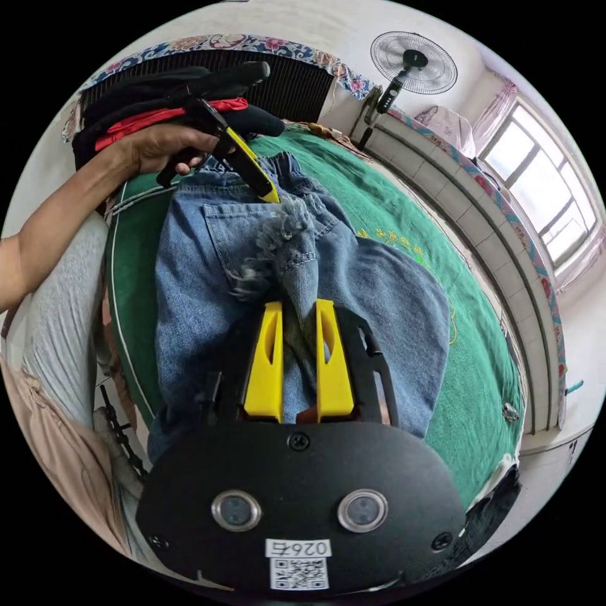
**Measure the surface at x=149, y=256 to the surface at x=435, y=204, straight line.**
170.0 centimeters

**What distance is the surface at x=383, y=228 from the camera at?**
38.5 centimeters

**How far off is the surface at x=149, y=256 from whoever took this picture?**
18.6 centimeters

